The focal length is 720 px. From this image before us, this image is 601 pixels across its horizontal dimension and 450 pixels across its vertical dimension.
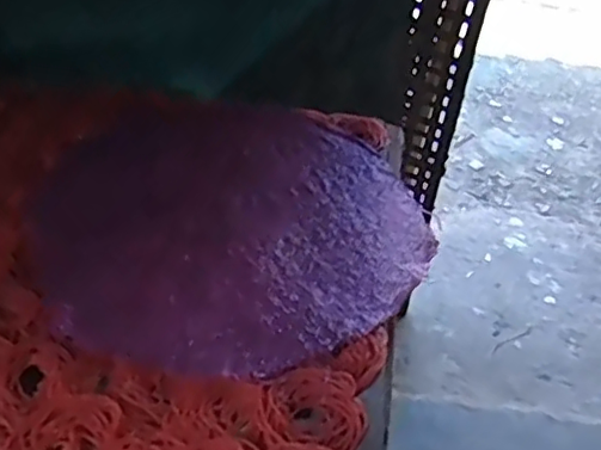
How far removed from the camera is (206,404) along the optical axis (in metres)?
0.490

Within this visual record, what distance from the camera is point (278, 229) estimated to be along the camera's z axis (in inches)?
24.28

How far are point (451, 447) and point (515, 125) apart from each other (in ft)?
4.024

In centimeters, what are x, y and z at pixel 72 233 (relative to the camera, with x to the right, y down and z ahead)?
(-19.4, 0.7, 61.0)

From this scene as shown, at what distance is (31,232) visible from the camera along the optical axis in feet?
1.983

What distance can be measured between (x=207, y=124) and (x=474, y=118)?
5.951 feet

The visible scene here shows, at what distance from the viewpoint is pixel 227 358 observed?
0.516 meters

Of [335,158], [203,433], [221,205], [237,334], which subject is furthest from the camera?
[335,158]

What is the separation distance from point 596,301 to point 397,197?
1334mm

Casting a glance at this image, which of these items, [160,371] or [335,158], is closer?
[160,371]

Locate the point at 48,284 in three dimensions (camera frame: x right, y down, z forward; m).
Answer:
(-0.198, 0.047, 0.565)

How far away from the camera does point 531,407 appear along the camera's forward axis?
5.203 feet

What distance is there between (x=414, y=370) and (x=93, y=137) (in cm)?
114.3

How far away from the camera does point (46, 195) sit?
63.7cm

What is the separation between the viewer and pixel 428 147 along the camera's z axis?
1.285 m

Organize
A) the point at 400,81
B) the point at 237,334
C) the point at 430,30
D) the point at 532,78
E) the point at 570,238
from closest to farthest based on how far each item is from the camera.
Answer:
the point at 237,334 < the point at 430,30 < the point at 400,81 < the point at 570,238 < the point at 532,78

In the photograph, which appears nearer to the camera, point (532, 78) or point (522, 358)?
point (522, 358)

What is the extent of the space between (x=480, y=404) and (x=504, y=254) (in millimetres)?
482

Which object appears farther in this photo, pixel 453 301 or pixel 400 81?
pixel 453 301

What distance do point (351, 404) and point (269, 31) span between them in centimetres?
48.7

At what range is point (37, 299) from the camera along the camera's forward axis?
0.552 metres

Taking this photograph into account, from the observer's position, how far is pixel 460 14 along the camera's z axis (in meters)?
1.069

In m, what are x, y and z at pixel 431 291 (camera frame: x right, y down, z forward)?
(0.335, 0.170, 1.818)
